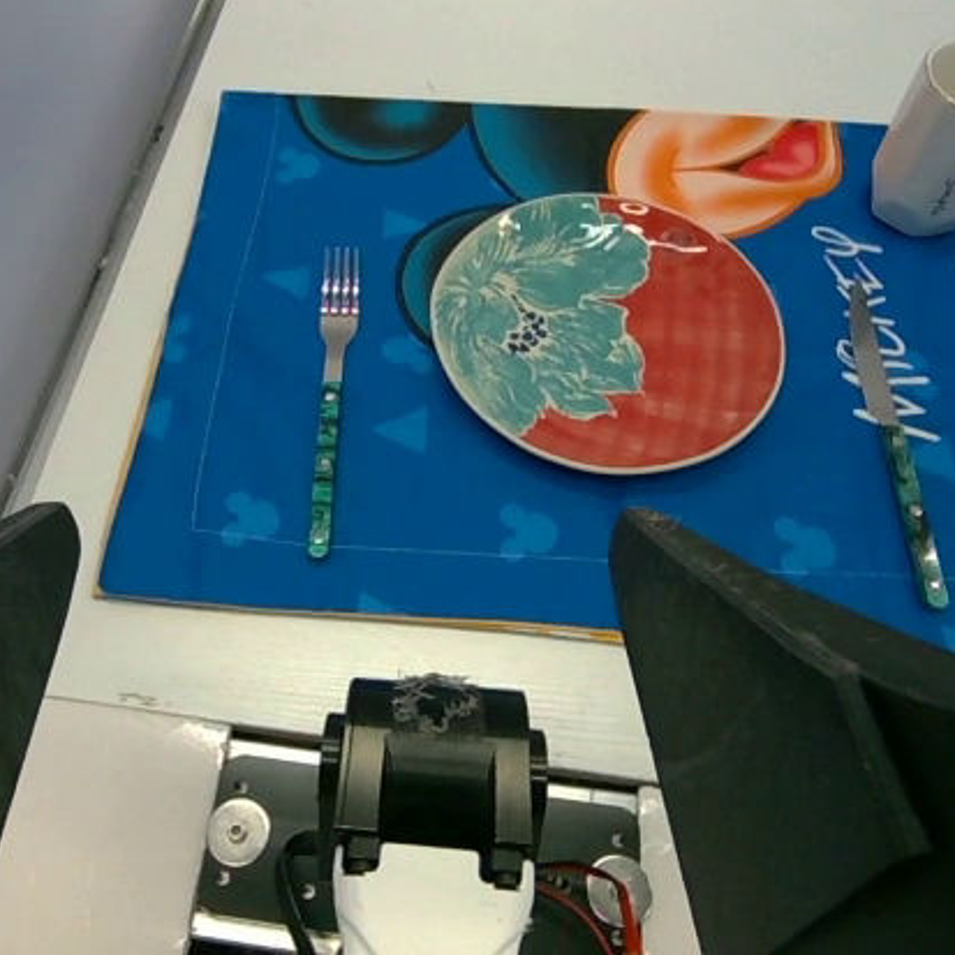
**Counting objects from the left edge of the photo, would the knife @ [861, 324] be counted before the fork @ [343, 262]?**
No

**Listing them right to left as the camera sees them, which should I name first, the fork @ [343, 262] or the knife @ [861, 324]?**
The knife

